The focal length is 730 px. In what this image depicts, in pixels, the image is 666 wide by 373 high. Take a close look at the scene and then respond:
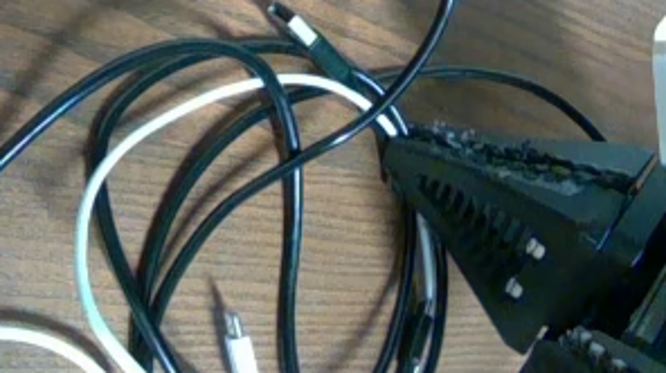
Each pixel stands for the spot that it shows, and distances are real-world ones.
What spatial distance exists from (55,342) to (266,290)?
7.3cm

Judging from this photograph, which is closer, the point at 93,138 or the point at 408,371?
the point at 93,138

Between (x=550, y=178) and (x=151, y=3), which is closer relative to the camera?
(x=151, y=3)

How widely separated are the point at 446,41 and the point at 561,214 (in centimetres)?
10.8

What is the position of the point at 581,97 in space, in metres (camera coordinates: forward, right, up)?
(0.373, 0.116, 0.044)

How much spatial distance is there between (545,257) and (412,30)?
106mm

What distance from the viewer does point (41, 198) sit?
0.19m

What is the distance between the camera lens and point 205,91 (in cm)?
22.6

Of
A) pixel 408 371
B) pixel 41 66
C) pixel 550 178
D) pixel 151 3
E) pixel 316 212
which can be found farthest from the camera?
pixel 408 371

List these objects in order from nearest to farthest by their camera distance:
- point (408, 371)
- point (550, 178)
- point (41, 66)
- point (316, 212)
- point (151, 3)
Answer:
point (41, 66) → point (151, 3) → point (550, 178) → point (316, 212) → point (408, 371)

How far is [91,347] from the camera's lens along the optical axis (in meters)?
0.20

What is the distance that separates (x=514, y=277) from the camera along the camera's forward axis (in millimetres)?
252

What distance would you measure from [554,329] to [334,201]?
0.08 m

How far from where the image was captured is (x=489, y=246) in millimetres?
257

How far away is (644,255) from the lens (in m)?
0.22

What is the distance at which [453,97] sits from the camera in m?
0.31

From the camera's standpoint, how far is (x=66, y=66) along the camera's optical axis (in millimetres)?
193

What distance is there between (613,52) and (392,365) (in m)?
0.21

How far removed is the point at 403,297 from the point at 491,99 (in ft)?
0.32

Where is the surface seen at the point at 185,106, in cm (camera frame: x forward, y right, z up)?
(21.5, -4.4, 2.4)

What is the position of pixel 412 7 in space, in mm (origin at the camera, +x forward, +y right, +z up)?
(293, 31, 71)

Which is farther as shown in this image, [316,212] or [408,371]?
[408,371]

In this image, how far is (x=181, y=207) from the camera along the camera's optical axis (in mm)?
219
